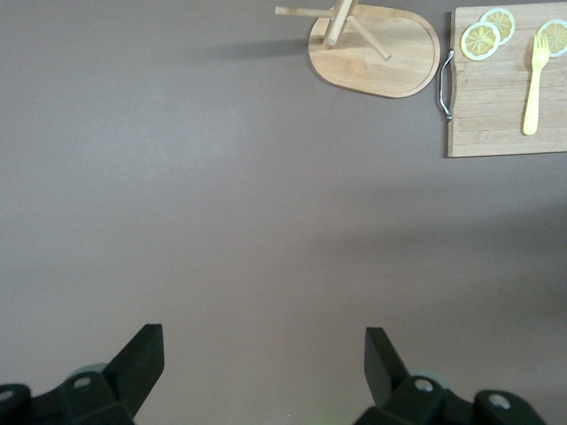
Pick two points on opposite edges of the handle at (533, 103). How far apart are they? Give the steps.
Actual span ≈ 10.2 cm
Edges: (529, 134), (538, 71)
Apparent span = √((538 − 529)² + (134 − 71)²) = 64 px
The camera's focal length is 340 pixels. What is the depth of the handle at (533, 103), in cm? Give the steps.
Depth = focal length × actual span ÷ apparent span = 340 × 10.2 ÷ 64 = 54.2 cm
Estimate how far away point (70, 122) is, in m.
0.581
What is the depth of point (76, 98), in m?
0.575
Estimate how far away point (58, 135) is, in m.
0.584
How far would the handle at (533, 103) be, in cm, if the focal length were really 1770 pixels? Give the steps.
Depth = focal length × actual span ÷ apparent span = 1770 × 10.2 ÷ 64 = 282.1 cm
